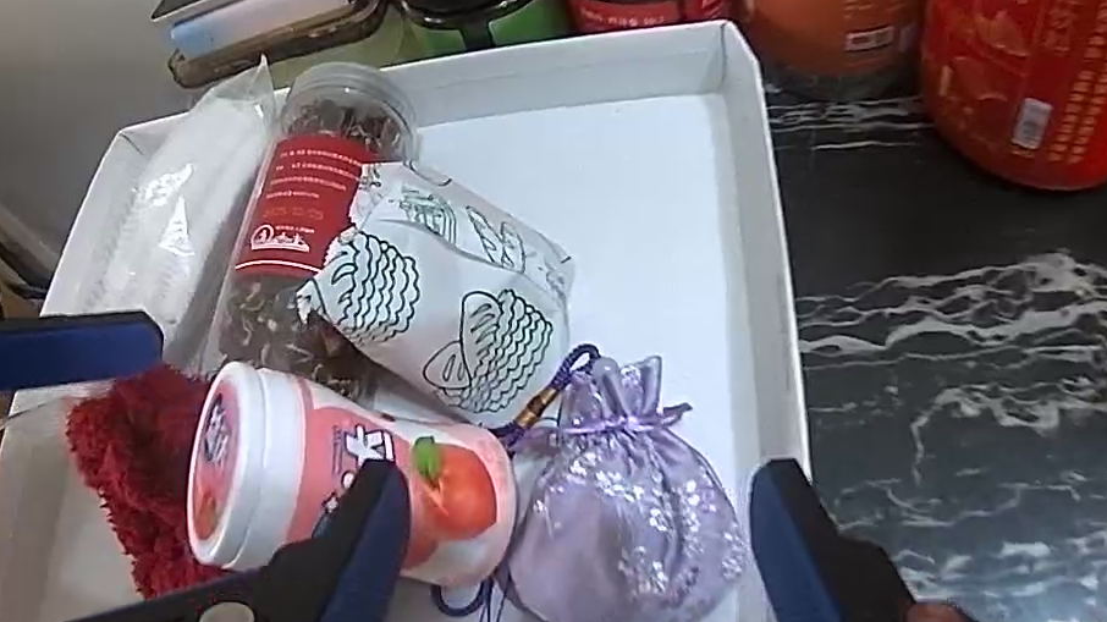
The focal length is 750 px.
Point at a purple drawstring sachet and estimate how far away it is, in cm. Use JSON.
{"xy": [623, 521], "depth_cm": 18.9}
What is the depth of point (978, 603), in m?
0.188
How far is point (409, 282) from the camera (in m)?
0.202
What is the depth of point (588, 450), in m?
0.199
